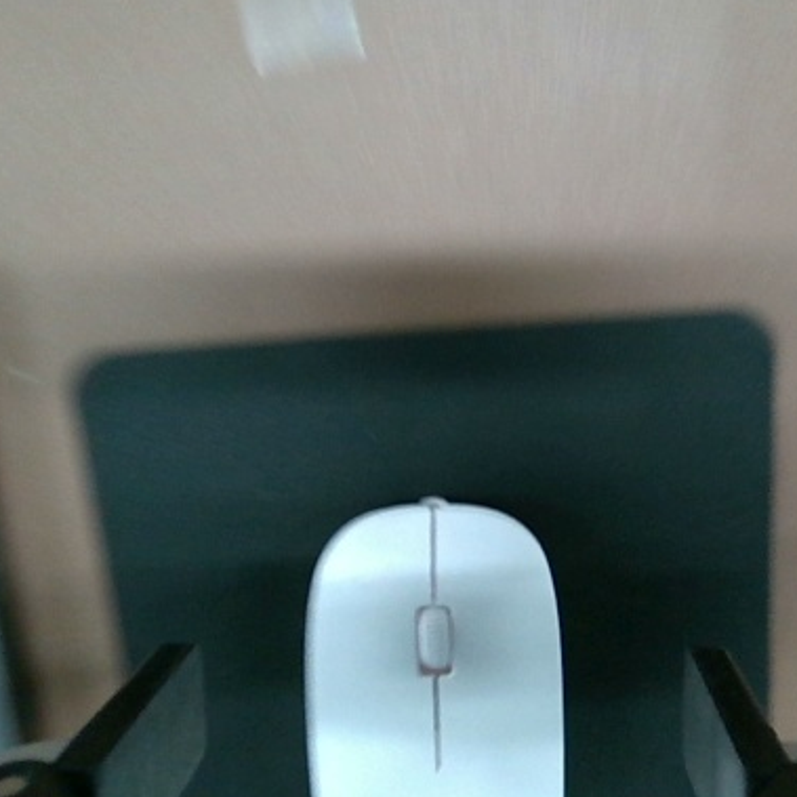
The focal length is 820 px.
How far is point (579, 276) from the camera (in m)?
0.184
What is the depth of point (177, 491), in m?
0.191
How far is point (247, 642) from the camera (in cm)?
20.0
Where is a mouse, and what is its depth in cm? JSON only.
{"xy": [432, 634], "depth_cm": 18.0}
